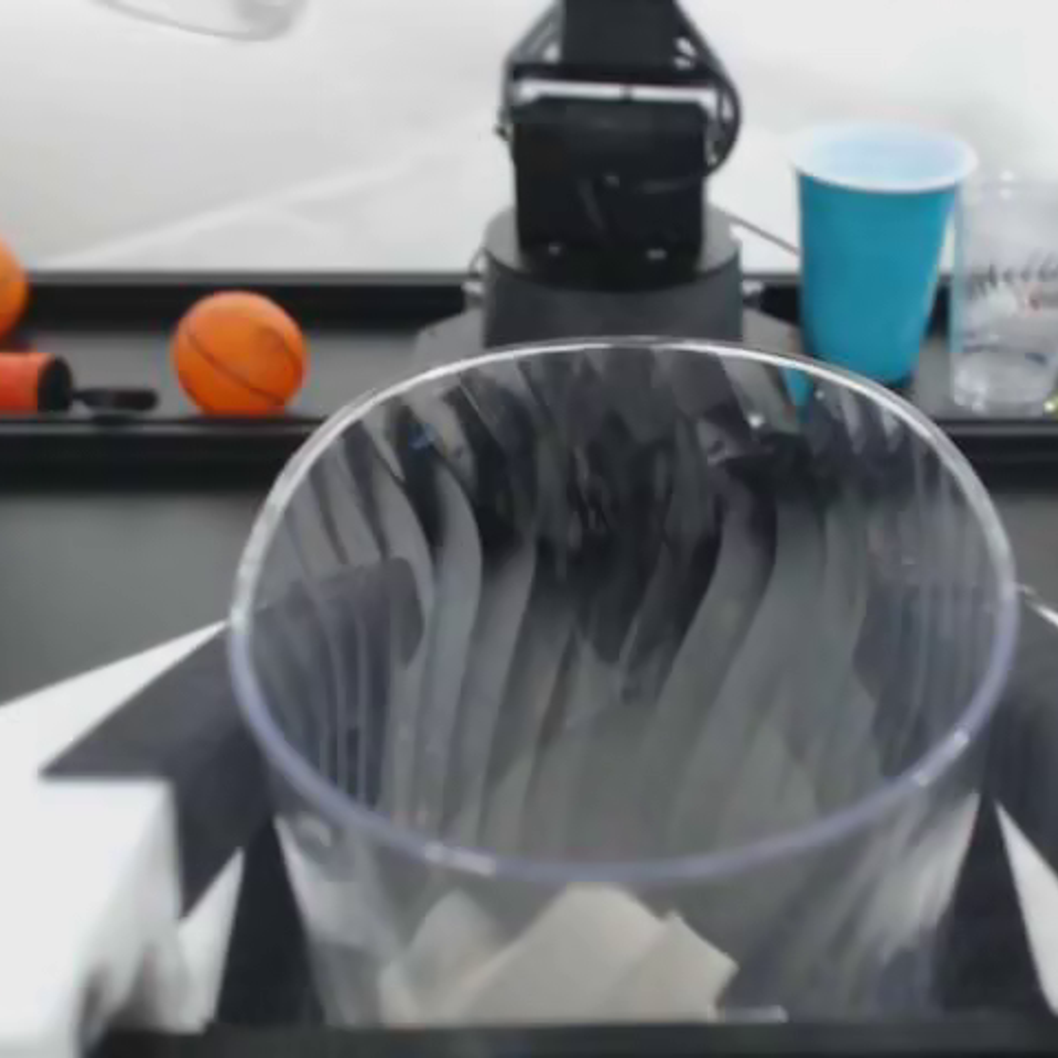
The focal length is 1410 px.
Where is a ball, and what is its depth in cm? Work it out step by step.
Location: (236, 351)
Edges: (173, 353), (307, 353)
Span in pixels = 307 - 173 = 134 px
Real span ≈ 6.1 cm
Depth = focal length · real span / span in pixels = 1410 · 6.1 / 134 = 64.2 cm
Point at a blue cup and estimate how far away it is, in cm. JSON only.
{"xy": [898, 219], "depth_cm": 66.7}
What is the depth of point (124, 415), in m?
0.656
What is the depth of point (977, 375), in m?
0.712
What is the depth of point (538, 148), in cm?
59.5
